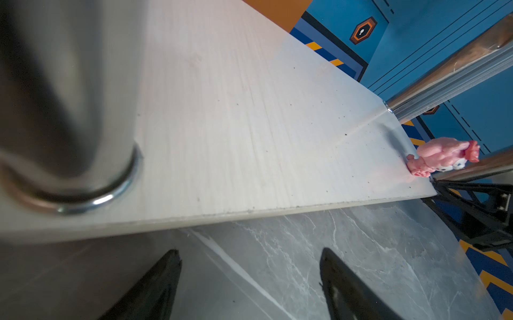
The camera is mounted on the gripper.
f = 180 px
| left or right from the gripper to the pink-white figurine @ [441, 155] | Right |
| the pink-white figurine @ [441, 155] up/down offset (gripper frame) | Down 1 inch |
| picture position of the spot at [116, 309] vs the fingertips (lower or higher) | Lower |
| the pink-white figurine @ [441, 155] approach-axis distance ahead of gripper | 7 inches |
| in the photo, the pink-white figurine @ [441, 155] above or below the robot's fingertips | Above |
